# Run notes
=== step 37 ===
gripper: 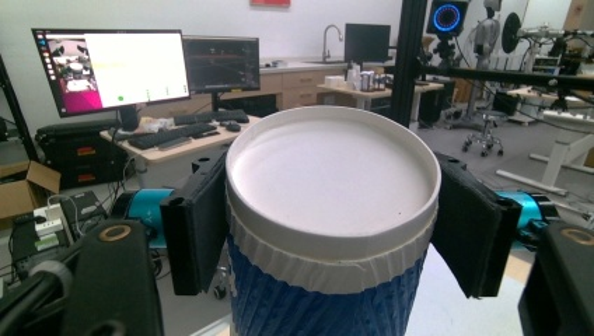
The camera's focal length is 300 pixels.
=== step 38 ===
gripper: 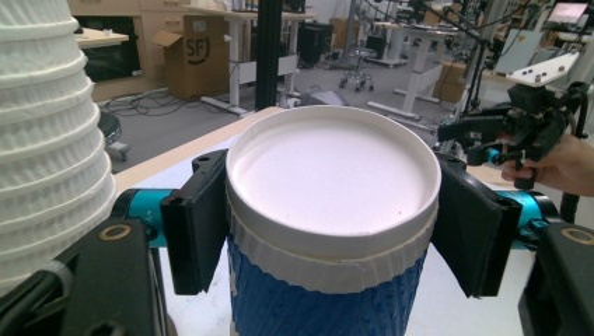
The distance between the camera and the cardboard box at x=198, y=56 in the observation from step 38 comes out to 238 centimeters.
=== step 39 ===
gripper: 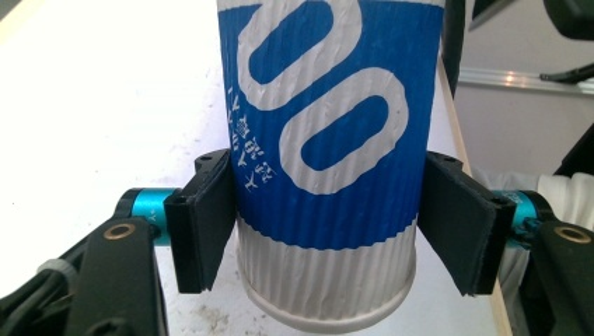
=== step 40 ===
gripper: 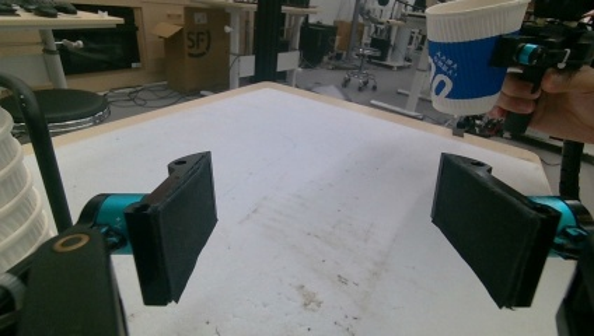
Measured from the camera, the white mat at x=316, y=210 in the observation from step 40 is 29 centimeters away.
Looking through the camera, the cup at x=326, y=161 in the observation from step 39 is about 7 centimeters away.
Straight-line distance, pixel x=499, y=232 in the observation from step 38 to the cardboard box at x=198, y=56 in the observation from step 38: 260 centimeters.
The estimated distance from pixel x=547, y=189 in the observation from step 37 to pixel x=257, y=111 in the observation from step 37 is 243 centimeters.
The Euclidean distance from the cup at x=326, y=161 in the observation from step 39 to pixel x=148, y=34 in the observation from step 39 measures 38 centimeters.
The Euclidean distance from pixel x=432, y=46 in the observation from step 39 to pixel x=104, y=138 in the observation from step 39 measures 30 centimeters.
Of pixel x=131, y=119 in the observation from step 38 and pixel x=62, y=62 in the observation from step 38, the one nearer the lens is pixel x=62, y=62 in the observation from step 38.
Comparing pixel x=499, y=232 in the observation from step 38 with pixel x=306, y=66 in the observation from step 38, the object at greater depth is pixel x=306, y=66 in the observation from step 38.
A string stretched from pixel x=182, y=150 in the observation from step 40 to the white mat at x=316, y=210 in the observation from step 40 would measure 18 centimeters.
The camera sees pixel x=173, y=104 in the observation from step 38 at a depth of 241 centimeters.
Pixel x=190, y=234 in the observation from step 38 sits 7 centimeters from the camera.
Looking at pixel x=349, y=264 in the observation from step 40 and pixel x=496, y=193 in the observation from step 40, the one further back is pixel x=349, y=264 in the observation from step 40.
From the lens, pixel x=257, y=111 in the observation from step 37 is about 278 centimeters away.
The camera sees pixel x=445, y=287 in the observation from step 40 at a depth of 22 centimeters.
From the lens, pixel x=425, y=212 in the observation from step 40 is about 30 centimeters away.
